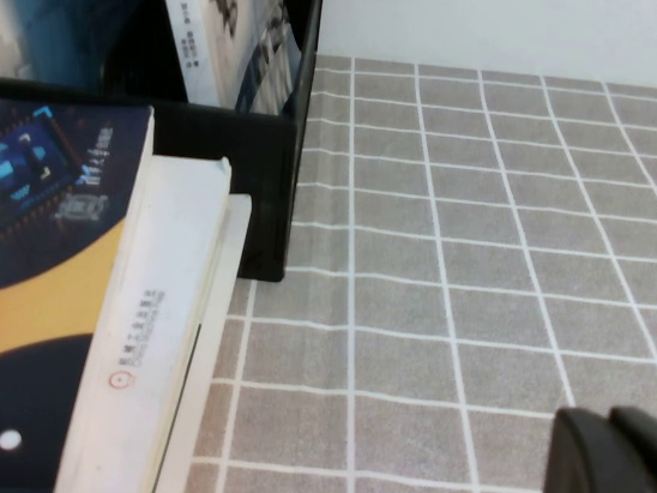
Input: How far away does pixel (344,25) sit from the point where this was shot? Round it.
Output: 0.56 metres.
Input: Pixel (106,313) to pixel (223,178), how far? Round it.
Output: 0.10 metres.
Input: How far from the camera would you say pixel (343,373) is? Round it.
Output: 0.32 metres.
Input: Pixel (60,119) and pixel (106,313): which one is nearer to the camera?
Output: Pixel (106,313).
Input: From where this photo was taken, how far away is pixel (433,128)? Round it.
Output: 0.50 metres.
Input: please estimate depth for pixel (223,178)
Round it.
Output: 0.28 metres.
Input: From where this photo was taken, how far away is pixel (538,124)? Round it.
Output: 0.52 metres.
